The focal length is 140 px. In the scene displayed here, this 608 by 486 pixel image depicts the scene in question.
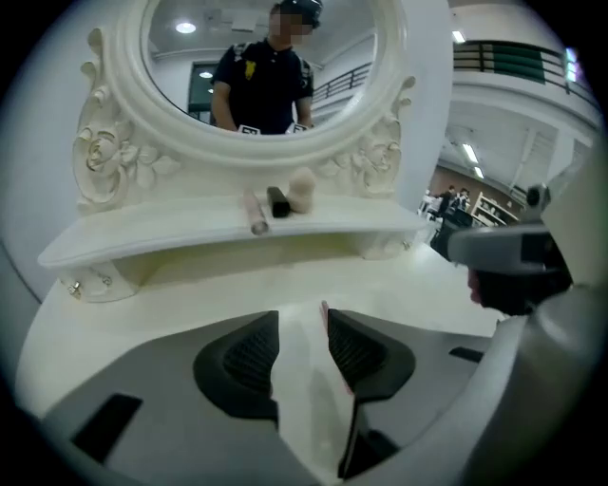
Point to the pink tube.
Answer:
(254, 214)

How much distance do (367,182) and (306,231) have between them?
0.227m

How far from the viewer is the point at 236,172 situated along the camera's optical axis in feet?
0.659

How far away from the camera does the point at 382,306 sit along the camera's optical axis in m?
0.186

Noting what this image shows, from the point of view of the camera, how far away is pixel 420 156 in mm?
353

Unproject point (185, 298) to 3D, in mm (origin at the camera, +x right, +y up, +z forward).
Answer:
(-153, -77, 149)

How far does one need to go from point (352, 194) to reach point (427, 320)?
11.14 inches

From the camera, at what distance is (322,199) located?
264 millimetres

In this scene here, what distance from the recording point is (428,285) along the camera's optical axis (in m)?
0.227

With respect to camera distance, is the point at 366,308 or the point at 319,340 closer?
the point at 319,340

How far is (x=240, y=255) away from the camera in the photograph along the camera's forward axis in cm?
23.2

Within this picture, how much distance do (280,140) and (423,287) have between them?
35.8 cm

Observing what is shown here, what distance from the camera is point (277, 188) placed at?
19.8 centimetres

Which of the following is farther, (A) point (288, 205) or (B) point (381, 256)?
(B) point (381, 256)

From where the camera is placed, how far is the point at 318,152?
0.215 metres

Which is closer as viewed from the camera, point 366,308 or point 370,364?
point 370,364

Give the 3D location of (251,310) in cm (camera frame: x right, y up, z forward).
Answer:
(-6.3, -8.6, 15.8)

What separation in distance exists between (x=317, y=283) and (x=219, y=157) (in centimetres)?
23.3

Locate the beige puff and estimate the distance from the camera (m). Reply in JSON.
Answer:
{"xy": [302, 189], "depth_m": 0.175}
